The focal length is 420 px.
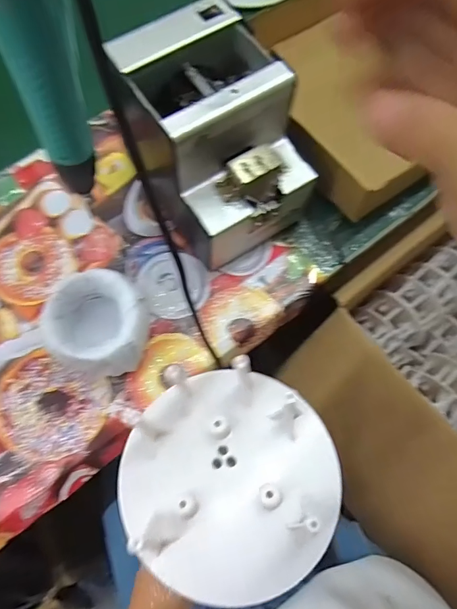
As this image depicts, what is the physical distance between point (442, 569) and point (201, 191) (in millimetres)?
485

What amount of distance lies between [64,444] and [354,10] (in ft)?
1.254

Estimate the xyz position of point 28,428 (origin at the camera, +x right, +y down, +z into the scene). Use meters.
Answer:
(-0.192, 0.119, 0.387)

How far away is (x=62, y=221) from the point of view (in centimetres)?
47.5

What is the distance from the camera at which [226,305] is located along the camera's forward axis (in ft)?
1.445

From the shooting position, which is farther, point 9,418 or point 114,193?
point 114,193

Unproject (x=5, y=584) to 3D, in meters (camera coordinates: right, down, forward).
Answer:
(-0.348, 0.437, 0.615)

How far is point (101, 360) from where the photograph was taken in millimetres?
358

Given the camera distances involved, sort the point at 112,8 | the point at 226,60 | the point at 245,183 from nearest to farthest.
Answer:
the point at 245,183, the point at 226,60, the point at 112,8

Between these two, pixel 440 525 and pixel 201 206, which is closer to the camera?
pixel 201 206

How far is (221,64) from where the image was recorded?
42.8cm

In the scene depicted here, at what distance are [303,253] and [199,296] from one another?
0.407 ft

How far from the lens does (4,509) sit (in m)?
0.363

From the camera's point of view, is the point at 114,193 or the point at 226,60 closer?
the point at 226,60

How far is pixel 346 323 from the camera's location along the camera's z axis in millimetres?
532

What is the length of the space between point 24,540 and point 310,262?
634mm

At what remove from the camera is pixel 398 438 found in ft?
1.670

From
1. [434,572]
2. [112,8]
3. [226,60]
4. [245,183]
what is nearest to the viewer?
[245,183]

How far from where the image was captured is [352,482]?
1.811 ft

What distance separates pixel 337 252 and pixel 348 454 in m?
0.272

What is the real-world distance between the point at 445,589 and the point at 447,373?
267 mm

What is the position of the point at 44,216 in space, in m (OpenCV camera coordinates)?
(-0.211, -0.100, 0.477)

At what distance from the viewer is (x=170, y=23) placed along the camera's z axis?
0.384 metres
